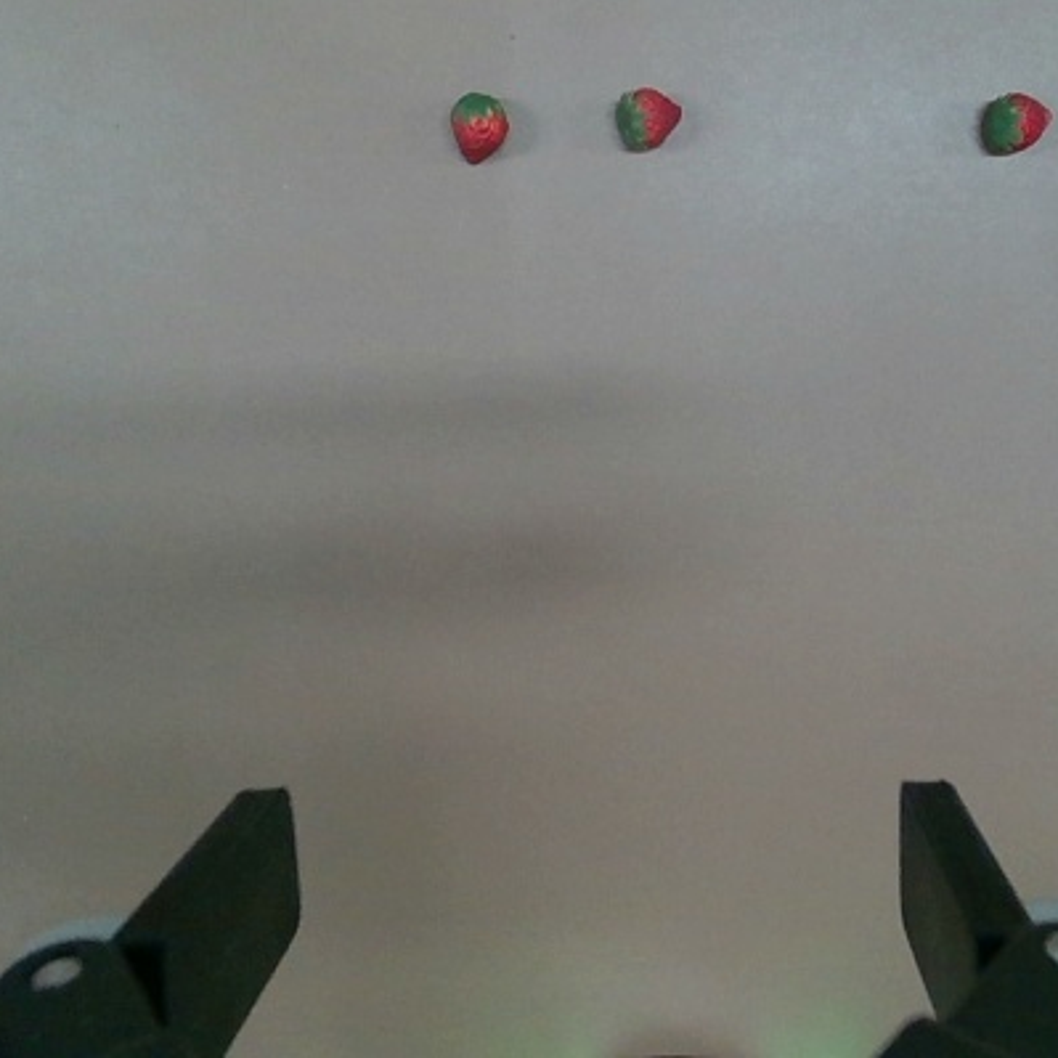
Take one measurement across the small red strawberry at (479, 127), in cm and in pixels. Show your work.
Real size ≈ 3.6 cm
Edges: (479, 94), (479, 160)
Size in pixels = 160 - 94 = 66 px
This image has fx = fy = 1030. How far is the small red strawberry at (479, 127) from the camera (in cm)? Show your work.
Distance = focal length × real size / size in pixels = 1030 × 3.6 / 66 = 56.2 cm
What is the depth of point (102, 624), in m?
0.649
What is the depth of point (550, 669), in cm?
64.7
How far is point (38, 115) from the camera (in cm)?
59.4
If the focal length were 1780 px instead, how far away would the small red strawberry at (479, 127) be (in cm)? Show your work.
Distance = focal length × real size / size in pixels = 1780 × 3.6 / 66 = 97.1 cm
